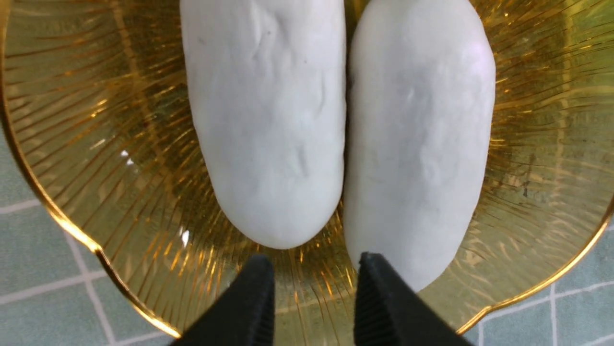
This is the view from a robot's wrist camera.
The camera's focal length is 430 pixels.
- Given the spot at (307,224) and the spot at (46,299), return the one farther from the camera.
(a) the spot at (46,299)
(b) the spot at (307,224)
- a
